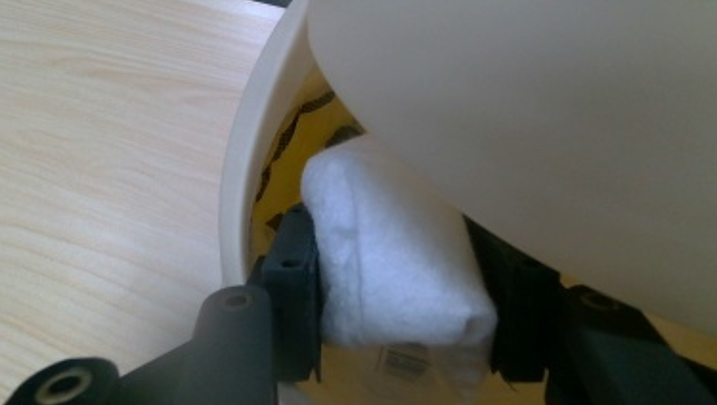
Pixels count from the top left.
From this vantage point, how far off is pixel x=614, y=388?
~5.4 centimetres
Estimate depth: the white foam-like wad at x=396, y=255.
~8.1 centimetres
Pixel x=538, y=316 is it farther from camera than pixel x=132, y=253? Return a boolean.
False
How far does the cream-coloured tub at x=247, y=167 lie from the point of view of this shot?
~9.6 centimetres
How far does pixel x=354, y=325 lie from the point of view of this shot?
~7.9 centimetres
